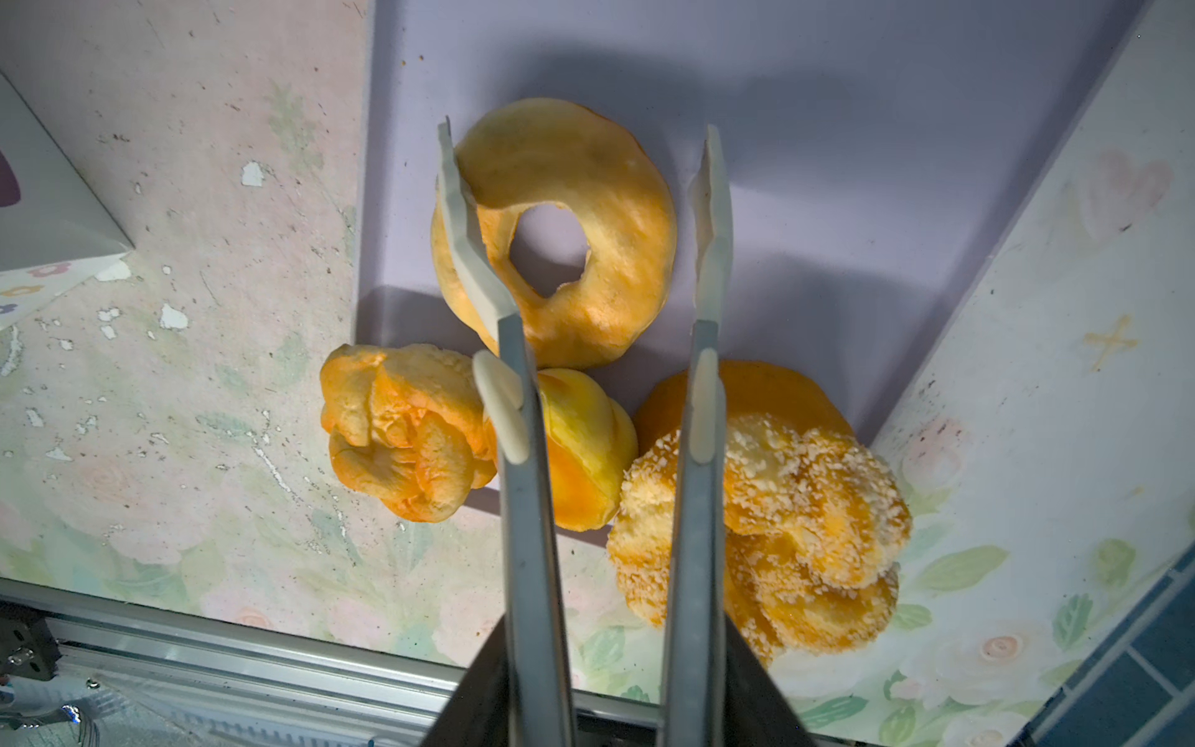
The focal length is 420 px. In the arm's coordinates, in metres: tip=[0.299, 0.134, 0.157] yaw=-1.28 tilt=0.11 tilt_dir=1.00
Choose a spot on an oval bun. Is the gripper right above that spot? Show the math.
Oval bun: at (582, 453)
Where the gripper would land: (619, 428)
Offset right in the picture ~ -0.013 m
Offset up in the picture ~ -0.002 m
Picture right, in the arm's axes = (cos(yaw), sin(yaw)) = (cos(-1.28), sin(-1.28)) = (0.287, -0.958)
Picture up, in the arm's axes = (-sin(yaw), cos(yaw)) = (0.958, 0.287)
Move = offset right * picture right + offset up * picture up = -0.013 * (0.287, -0.958) + (-0.002) * (0.958, 0.287) = (-0.006, 0.012) m
Goal = tip + move = (0.299, 0.134) + (-0.006, 0.012) = (0.293, 0.146) m
Distance to move = sqrt((-0.006)**2 + 0.012**2) = 0.013 m
Lined up (within 0.02 m)? 0.013 < 0.02, so yes
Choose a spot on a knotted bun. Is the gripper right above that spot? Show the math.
Knotted bun: at (408, 433)
Where the gripper would land: (619, 428)
Offset right in the picture ~ -0.099 m
Offset up in the picture ~ -0.009 m
Picture right, in the arm's axes = (cos(yaw), sin(yaw)) = (cos(-1.28), sin(-1.28)) = (0.287, -0.958)
Picture up, in the arm's axes = (-sin(yaw), cos(yaw)) = (0.958, 0.287)
Move = offset right * picture right + offset up * picture up = -0.099 * (0.287, -0.958) + (-0.009) * (0.958, 0.287) = (-0.037, 0.092) m
Goal = tip + move = (0.299, 0.134) + (-0.037, 0.092) = (0.262, 0.226) m
Distance to move = sqrt((-0.037)**2 + 0.092**2) = 0.099 m
Lined up (within 0.02 m)? 0.099 >= 0.02, so no
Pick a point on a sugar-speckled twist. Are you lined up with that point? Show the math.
Sugar-speckled twist: at (775, 517)
Where the gripper would land: (619, 428)
Offset right in the picture ~ 0.058 m
Offset up in the picture ~ -0.013 m
Picture right, in the arm's axes = (cos(yaw), sin(yaw)) = (cos(-1.28), sin(-1.28)) = (0.287, -0.958)
Picture up, in the arm's axes = (-sin(yaw), cos(yaw)) = (0.958, 0.287)
Move = offset right * picture right + offset up * picture up = 0.058 * (0.287, -0.958) + (-0.013) * (0.958, 0.287) = (0.004, -0.059) m
Goal = tip + move = (0.299, 0.134) + (0.004, -0.059) = (0.303, 0.075) m
Distance to move = sqrt(0.004**2 + (-0.059)**2) = 0.059 m
Lined up (within 0.02 m)? 0.059 >= 0.02, so no
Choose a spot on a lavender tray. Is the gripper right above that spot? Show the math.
Lavender tray: at (841, 162)
Where the gripper would land: (619, 428)
Offset right in the picture ~ 0.093 m
Offset up in the picture ~ 0.102 m
Picture right, in the arm's axes = (cos(yaw), sin(yaw)) = (cos(-1.28), sin(-1.28)) = (0.287, -0.958)
Picture up, in the arm's axes = (-sin(yaw), cos(yaw)) = (0.958, 0.287)
Move = offset right * picture right + offset up * picture up = 0.093 * (0.287, -0.958) + 0.102 * (0.958, 0.287) = (0.124, -0.060) m
Goal = tip + move = (0.299, 0.134) + (0.124, -0.060) = (0.423, 0.074) m
Distance to move = sqrt(0.124**2 + (-0.060)**2) = 0.138 m
Lined up (within 0.02 m)? 0.138 >= 0.02, so no
